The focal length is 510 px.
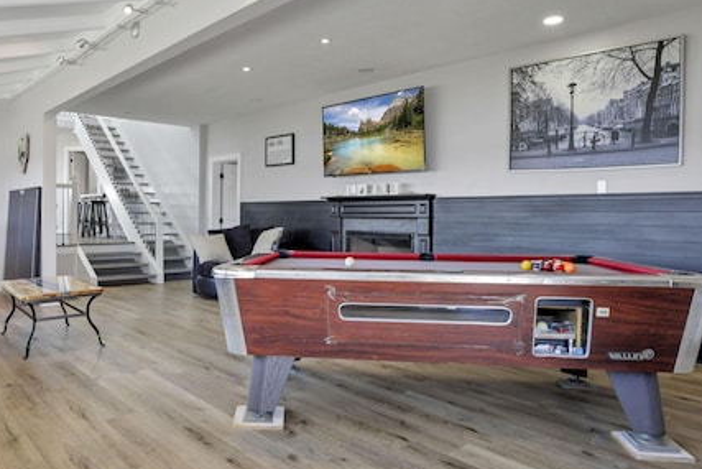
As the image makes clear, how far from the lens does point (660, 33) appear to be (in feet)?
13.5

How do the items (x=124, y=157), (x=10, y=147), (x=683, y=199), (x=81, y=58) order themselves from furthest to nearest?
(x=124, y=157) > (x=10, y=147) > (x=81, y=58) > (x=683, y=199)

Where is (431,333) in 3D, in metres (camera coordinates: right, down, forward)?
(0.38, 0.47, 2.48)

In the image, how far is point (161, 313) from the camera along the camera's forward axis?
5.28m

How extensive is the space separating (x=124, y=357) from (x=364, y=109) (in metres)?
3.79

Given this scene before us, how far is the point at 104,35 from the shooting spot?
425 cm

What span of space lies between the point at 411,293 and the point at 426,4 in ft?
7.71

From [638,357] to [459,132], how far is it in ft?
10.8

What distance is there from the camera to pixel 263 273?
2429mm

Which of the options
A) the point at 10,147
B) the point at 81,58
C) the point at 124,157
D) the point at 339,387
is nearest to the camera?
the point at 339,387

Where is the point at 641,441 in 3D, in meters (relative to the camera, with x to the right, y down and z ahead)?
(1.34, 0.97, 2.52)

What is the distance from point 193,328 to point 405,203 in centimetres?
259

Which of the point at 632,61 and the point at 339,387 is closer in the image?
the point at 339,387

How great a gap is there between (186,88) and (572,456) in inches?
214

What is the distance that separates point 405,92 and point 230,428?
408 centimetres

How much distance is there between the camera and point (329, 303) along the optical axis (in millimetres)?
2467

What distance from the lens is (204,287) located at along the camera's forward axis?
243 inches

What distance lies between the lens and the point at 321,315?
2.48 metres

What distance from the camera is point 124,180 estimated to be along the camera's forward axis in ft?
30.8

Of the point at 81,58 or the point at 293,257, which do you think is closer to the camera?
the point at 293,257

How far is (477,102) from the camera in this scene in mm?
5166

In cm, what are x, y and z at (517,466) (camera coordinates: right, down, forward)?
(71, 101, 230)
